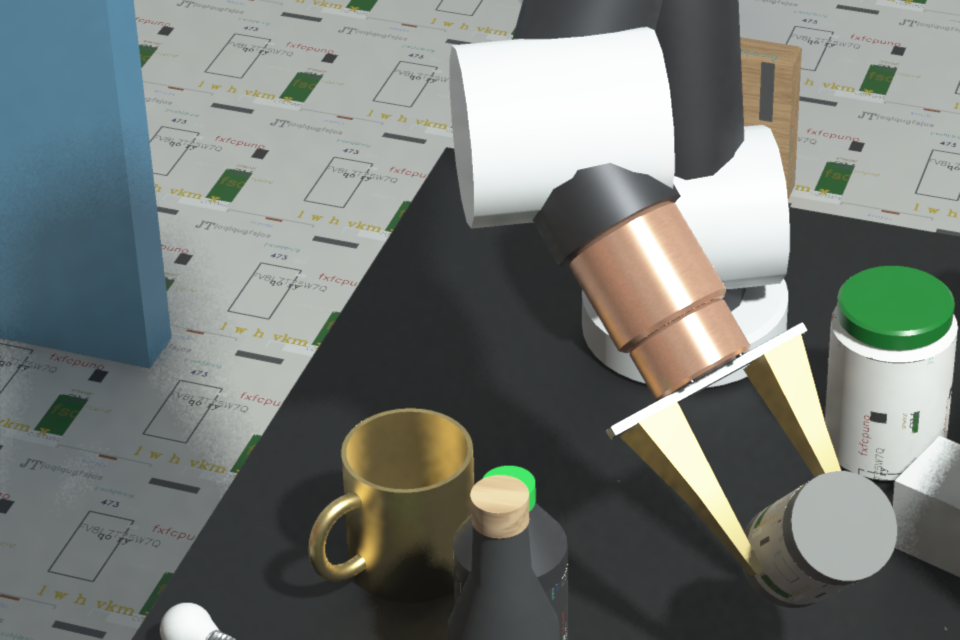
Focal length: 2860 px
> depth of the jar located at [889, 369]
roughly 5.8 feet
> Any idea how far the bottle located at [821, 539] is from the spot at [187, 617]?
roughly 1.3 feet
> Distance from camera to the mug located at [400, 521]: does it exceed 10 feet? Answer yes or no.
no
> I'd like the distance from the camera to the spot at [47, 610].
roughly 9.6 feet
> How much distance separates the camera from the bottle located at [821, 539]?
roughly 5.1 feet
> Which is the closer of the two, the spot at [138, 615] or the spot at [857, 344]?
the spot at [857, 344]
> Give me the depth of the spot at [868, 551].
roughly 5.1 feet
